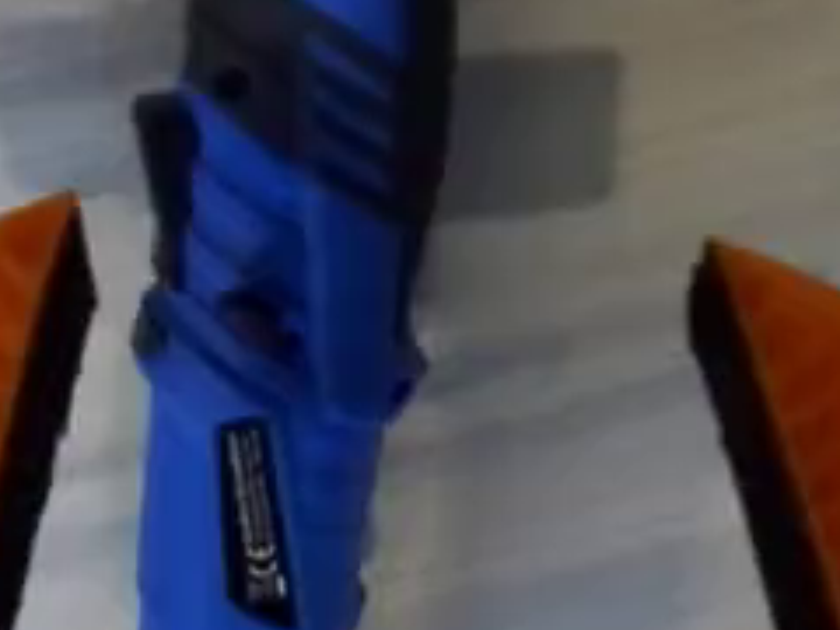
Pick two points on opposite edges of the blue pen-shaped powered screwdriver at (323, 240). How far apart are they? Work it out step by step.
Actual span ≈ 4.9 cm
Endpoints: (154, 228), (422, 248)
Span in the image = √((422 - 154)² + (248 - 228)²) = 269 px
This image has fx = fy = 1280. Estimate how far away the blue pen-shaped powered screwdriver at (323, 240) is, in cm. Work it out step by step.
Depth = focal length · actual span / span in the image = 1280 · 4.9 / 269 = 23.3 cm
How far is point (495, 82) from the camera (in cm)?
25.2
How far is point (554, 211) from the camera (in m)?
0.27
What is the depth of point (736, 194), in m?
0.27
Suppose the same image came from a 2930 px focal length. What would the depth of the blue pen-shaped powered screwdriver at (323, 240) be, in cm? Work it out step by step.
Depth = focal length · actual span / span in the image = 2930 · 4.9 / 269 = 53.4 cm
